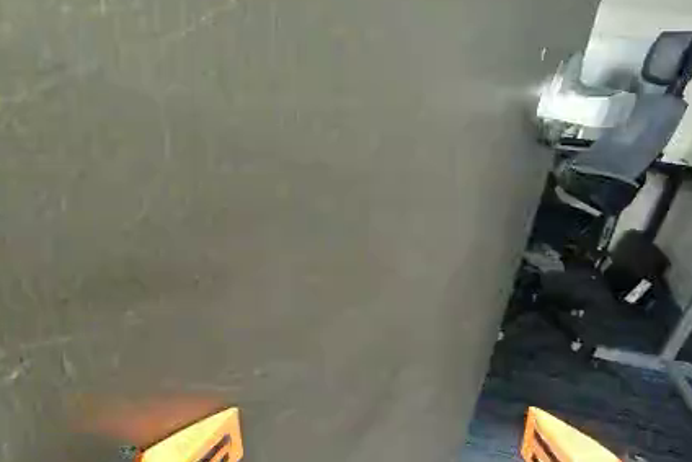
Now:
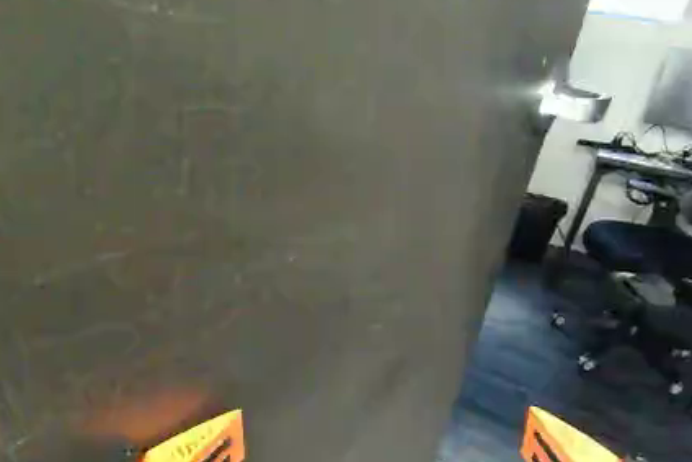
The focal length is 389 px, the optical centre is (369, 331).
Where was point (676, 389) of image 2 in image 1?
[576, 346]
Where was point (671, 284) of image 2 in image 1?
[557, 251]
